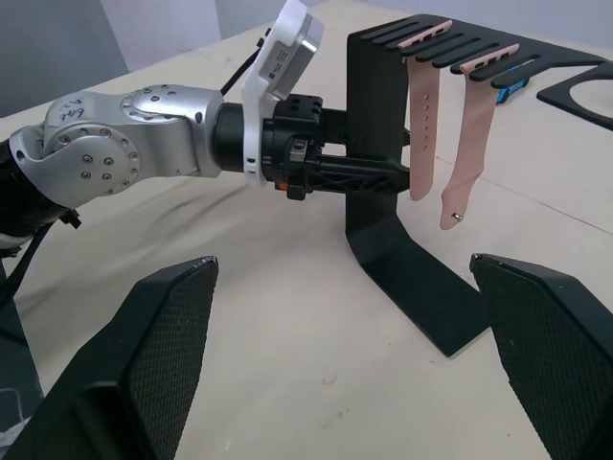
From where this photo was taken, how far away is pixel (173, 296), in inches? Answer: Approx. 2.9 in
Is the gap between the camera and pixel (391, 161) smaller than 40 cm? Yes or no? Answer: Yes
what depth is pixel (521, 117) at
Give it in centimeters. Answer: Approx. 45.1 cm
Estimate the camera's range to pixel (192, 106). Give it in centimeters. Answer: Approx. 24.2 cm
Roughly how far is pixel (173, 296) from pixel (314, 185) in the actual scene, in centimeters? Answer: Approx. 18.6 cm
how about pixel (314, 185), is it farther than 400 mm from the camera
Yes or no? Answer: No
